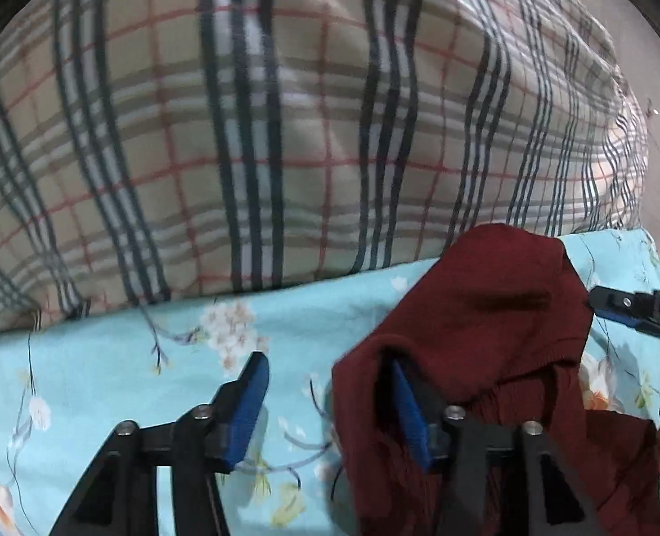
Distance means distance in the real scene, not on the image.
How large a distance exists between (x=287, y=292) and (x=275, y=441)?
3.40 inches

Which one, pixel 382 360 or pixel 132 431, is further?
pixel 382 360

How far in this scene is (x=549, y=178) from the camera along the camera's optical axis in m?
0.19

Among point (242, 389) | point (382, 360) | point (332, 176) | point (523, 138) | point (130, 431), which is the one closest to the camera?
point (130, 431)

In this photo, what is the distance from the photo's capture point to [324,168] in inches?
5.15

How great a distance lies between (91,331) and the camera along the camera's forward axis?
0.13 m

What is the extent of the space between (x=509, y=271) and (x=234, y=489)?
0.674 feet

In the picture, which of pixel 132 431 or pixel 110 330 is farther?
pixel 110 330

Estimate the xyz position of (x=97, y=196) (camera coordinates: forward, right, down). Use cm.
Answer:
(10.1, -11.7, -3.9)

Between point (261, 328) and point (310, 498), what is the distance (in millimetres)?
100

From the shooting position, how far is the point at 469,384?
12.3cm

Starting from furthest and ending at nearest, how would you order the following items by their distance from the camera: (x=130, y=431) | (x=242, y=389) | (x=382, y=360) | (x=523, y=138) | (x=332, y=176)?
(x=523, y=138), (x=332, y=176), (x=382, y=360), (x=242, y=389), (x=130, y=431)

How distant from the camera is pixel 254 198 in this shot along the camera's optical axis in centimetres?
13.1

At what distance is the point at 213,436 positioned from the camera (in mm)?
65

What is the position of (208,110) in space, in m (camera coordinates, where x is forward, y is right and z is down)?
(0.097, -0.051, -0.068)

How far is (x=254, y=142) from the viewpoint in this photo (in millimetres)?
113

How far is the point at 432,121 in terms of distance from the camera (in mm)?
131

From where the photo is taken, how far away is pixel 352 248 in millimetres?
165

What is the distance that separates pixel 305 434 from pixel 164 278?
0.12 meters

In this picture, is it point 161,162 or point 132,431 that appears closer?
point 132,431

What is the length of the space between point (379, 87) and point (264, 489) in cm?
21.0

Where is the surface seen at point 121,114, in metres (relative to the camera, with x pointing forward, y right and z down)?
(0.082, -0.091, -0.069)

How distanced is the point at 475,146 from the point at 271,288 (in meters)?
0.16
